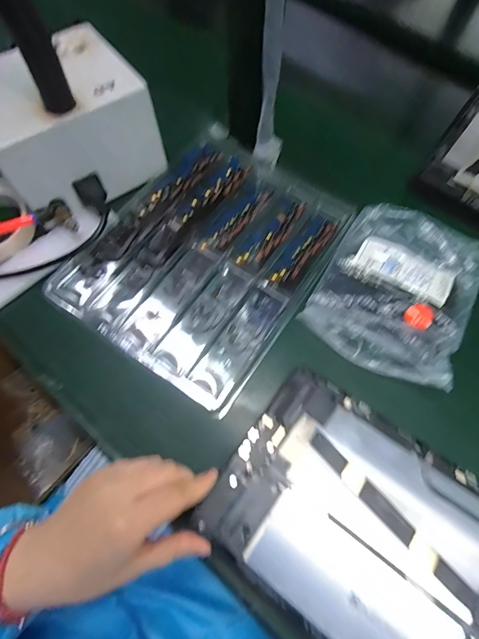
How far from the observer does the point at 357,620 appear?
217mm

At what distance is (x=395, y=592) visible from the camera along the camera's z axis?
0.732 ft

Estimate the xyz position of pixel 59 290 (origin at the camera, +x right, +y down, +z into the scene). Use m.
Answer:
(-0.182, -0.029, 0.363)

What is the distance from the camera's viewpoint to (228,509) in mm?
248

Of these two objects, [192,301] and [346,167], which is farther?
[346,167]

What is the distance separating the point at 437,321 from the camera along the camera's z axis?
1.102 feet

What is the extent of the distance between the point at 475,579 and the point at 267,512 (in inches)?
5.61

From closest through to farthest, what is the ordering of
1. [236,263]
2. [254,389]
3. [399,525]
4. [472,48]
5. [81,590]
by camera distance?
[81,590]
[399,525]
[254,389]
[236,263]
[472,48]

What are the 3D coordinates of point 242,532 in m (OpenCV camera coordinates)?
(0.002, 0.148, 0.241)

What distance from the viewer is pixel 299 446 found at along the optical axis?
0.269m

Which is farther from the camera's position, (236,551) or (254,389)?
(254,389)

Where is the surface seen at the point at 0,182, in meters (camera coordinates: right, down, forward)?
(-0.298, -0.170, 0.451)

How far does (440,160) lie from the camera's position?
0.420m

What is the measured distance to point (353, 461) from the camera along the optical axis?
260 millimetres

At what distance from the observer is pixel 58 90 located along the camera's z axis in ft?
1.030

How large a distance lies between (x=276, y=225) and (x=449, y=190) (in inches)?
8.08

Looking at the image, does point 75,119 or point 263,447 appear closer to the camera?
point 263,447

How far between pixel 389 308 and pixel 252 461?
0.659ft

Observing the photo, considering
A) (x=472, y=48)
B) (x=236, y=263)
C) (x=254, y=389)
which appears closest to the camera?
(x=254, y=389)

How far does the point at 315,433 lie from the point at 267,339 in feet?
0.326

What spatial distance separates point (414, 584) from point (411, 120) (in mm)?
1142

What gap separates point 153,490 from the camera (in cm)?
23.2
